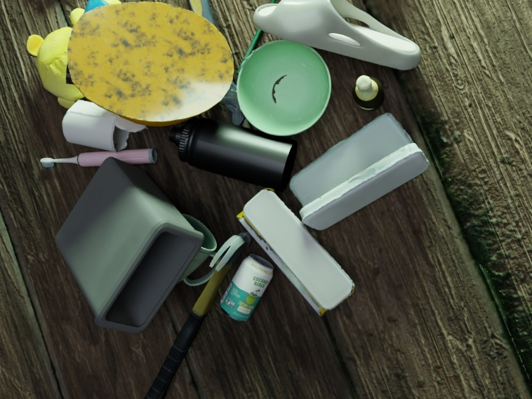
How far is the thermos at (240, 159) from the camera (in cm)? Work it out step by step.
Edge pixels: (169, 132), (293, 168)
Real span across the view ~ 20.9 cm
Span in pixels = sqrt((293 - 169)**2 + (168 - 132)**2) = 129 px
Focal length ~ 640 px
Distance from the camera = focal length * real span / span in pixels = 640 * 20.9 / 129 = 103.7 cm
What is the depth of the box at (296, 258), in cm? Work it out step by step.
Edge pixels: (251, 199), (340, 303)
Real span across the view ~ 21.6 cm
Span in pixels = sqrt((340 - 251)**2 + (303 - 199)**2) = 137 px
Distance from the camera = focal length * real span / span in pixels = 640 * 21.6 / 137 = 100.9 cm
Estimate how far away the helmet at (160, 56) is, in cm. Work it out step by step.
Edge pixels: (68, 63), (233, 63)
Real span across the view ~ 26.7 cm
Span in pixels = 233 - 68 = 165 px
Distance from the camera = focal length * real span / span in pixels = 640 * 26.7 / 165 = 103.6 cm
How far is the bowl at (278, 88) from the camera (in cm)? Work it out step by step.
Edge pixels: (283, 40), (283, 136)
Real span across the view ~ 15.4 cm
Span in pixels = 136 - 40 = 96 px
Distance from the camera = focal length * real span / span in pixels = 640 * 15.4 / 96 = 102.7 cm
